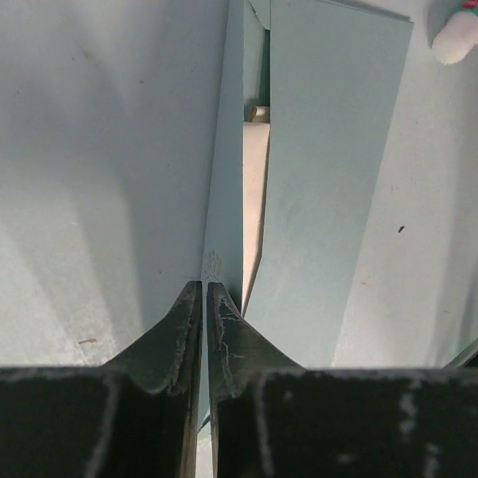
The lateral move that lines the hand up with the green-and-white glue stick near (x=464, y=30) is 12.9 centimetres to the right.
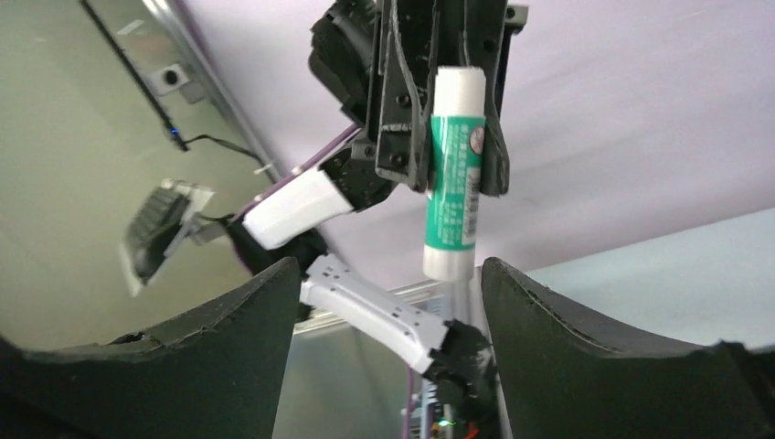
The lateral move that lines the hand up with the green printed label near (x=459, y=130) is 2.3 centimetres to the right.
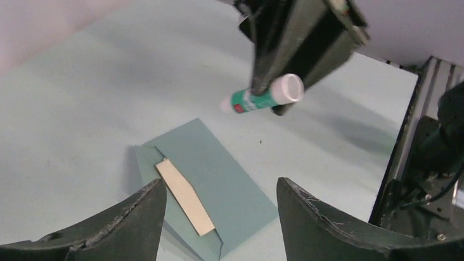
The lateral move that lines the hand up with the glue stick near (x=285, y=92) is 4.6 centimetres to the right.
